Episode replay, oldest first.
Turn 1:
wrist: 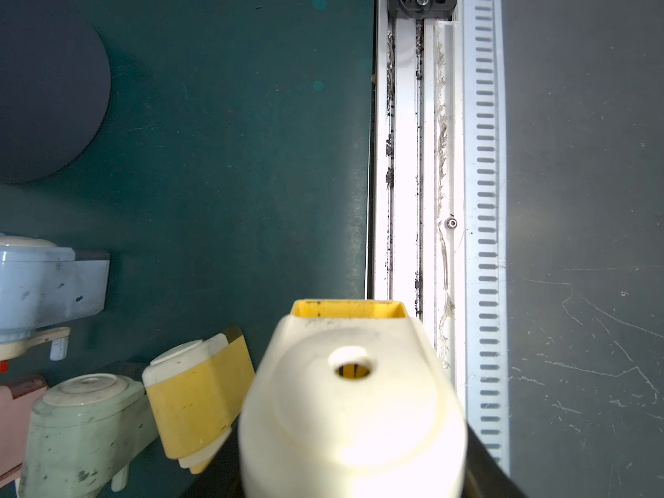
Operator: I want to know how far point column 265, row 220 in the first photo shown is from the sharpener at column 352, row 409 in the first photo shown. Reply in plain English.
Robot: Measured point to point, point column 265, row 220 in the first photo shown and the sharpener at column 352, row 409 in the first photo shown are 24.3 cm apart.
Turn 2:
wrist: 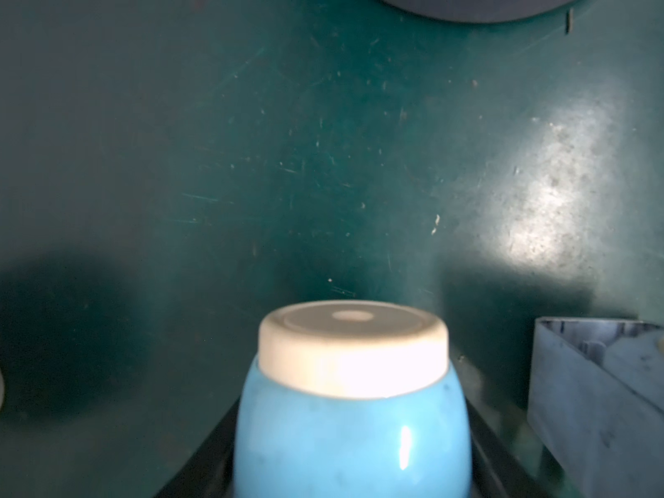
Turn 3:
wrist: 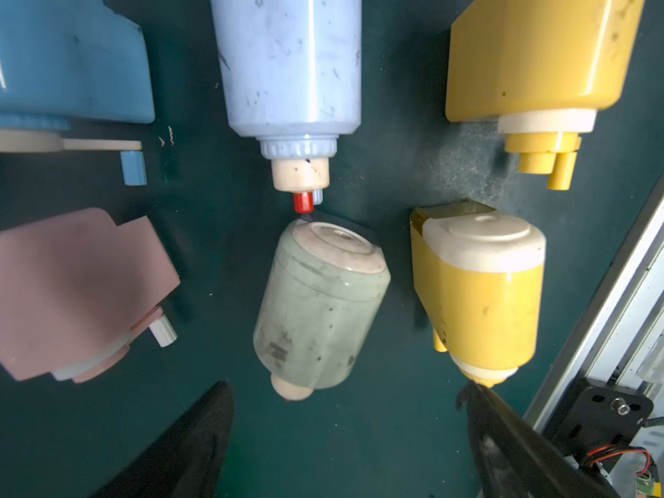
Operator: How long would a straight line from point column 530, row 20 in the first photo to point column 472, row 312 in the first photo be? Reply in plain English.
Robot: From point column 530, row 20 in the first photo to point column 472, row 312 in the first photo it is 28.9 cm.
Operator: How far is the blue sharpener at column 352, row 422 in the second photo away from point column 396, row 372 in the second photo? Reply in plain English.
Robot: The blue sharpener at column 352, row 422 in the second photo and point column 396, row 372 in the second photo sit about 1.3 cm from each other.
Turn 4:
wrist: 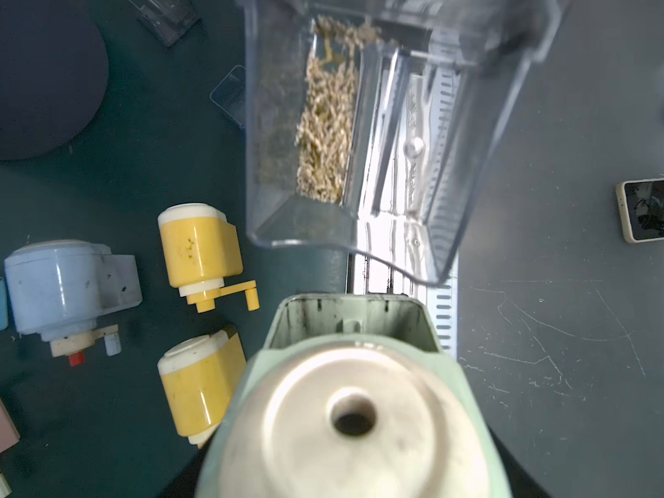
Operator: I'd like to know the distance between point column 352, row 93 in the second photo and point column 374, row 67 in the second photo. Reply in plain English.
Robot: Between point column 352, row 93 in the second photo and point column 374, row 67 in the second photo, the distance is 1.4 cm.
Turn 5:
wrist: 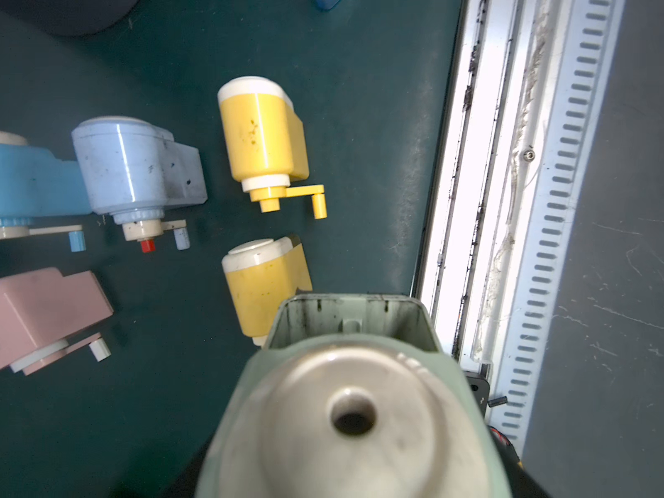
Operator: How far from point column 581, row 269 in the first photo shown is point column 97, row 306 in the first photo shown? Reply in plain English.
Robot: Straight-line distance, point column 97, row 306 in the first photo shown to point column 581, row 269 in the first photo shown: 46.0 cm.
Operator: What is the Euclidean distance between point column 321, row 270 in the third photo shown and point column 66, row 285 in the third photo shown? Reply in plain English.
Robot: The estimated distance from point column 66, row 285 in the third photo shown to point column 321, row 270 in the third photo shown is 11.9 cm.
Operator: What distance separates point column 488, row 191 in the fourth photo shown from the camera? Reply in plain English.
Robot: The estimated depth of point column 488, row 191 in the fourth photo shown from the camera is 33.9 cm.
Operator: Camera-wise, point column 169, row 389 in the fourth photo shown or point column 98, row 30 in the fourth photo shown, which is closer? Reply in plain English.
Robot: Out of point column 169, row 389 in the fourth photo shown and point column 98, row 30 in the fourth photo shown, closest to the camera is point column 169, row 389 in the fourth photo shown.
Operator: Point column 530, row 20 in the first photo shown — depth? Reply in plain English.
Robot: Point column 530, row 20 in the first photo shown is at a depth of 27.0 cm.
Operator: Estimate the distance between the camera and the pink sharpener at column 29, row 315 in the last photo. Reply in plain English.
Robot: In camera coordinates, the pink sharpener at column 29, row 315 in the last photo has a depth of 24.6 cm.
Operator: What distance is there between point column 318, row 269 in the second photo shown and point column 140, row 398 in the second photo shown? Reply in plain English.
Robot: The segment joining point column 318, row 269 in the second photo shown and point column 140, row 398 in the second photo shown has a length of 10.8 cm.
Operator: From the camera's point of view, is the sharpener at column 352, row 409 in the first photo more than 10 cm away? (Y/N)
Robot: N
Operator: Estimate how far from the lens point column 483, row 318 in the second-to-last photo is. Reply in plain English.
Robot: Seen from the camera, point column 483, row 318 in the second-to-last photo lies at a depth of 32.8 cm.
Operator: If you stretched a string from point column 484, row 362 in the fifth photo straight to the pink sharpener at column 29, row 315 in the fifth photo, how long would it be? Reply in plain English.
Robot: Point column 484, row 362 in the fifth photo and the pink sharpener at column 29, row 315 in the fifth photo are 40.3 cm apart.
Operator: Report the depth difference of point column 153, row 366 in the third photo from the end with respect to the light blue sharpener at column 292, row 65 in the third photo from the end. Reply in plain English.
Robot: Point column 153, row 366 in the third photo from the end is more remote from the camera than the light blue sharpener at column 292, row 65 in the third photo from the end by 14.6 cm.
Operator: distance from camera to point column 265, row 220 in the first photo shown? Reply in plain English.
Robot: The image puts point column 265, row 220 in the first photo shown at a depth of 28.3 cm.
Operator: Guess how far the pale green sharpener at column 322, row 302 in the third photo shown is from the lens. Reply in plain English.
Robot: In camera coordinates, the pale green sharpener at column 322, row 302 in the third photo shown has a depth of 11.4 cm.
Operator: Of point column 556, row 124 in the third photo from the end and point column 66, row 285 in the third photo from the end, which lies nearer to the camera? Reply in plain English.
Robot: Looking at point column 556, row 124 in the third photo from the end and point column 66, row 285 in the third photo from the end, the camera sits closer to point column 556, row 124 in the third photo from the end.
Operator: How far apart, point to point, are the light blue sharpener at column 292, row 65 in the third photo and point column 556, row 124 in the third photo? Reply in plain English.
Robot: The vector from the light blue sharpener at column 292, row 65 in the third photo to point column 556, row 124 in the third photo has a length of 10.1 cm.
